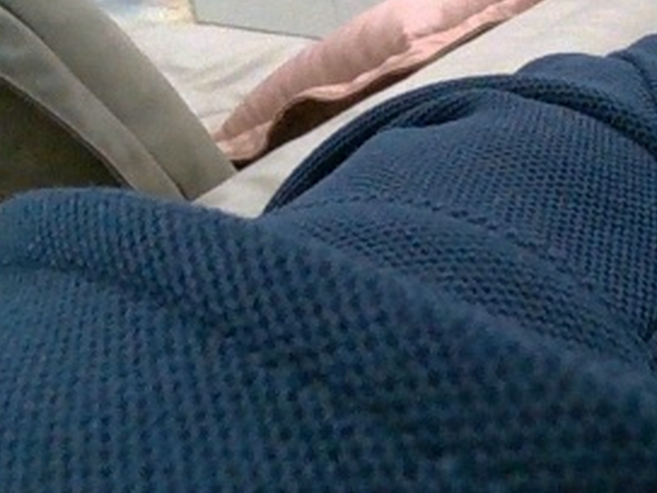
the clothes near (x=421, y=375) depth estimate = 5.9 cm.
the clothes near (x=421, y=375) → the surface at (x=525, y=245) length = 2.0 cm.
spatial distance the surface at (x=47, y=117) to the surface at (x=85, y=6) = 8.9 cm.
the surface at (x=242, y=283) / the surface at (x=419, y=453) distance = 1.5 cm.
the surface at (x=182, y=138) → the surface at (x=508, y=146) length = 66.8 cm.
